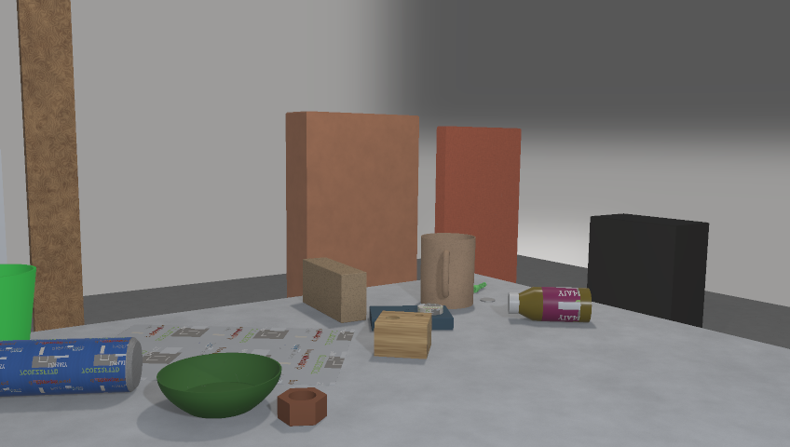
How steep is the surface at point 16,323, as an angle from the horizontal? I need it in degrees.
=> 83
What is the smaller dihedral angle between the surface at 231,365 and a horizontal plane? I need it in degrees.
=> 60
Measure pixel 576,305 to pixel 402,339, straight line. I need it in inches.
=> 11.0
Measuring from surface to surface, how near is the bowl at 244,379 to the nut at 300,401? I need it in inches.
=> 0.4
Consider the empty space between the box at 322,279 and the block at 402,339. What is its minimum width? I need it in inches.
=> 4.1
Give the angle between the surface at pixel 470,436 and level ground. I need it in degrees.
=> 0
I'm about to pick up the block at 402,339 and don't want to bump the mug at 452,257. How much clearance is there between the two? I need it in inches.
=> 6.2
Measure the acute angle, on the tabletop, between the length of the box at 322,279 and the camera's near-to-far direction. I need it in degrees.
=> 30
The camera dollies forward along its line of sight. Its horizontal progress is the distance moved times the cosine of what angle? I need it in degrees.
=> 7
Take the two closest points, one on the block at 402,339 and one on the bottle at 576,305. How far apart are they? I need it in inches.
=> 6.2
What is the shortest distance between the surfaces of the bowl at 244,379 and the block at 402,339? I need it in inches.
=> 5.9
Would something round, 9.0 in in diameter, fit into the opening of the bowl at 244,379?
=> No
